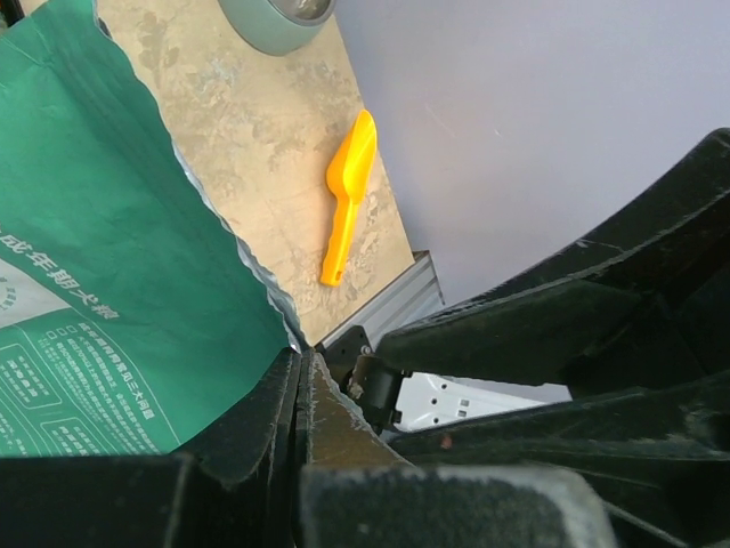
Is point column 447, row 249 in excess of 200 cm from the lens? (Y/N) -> N
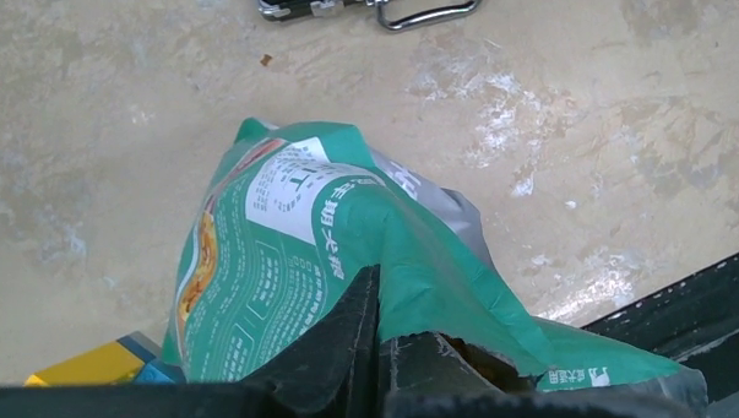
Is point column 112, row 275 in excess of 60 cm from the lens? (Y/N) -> N
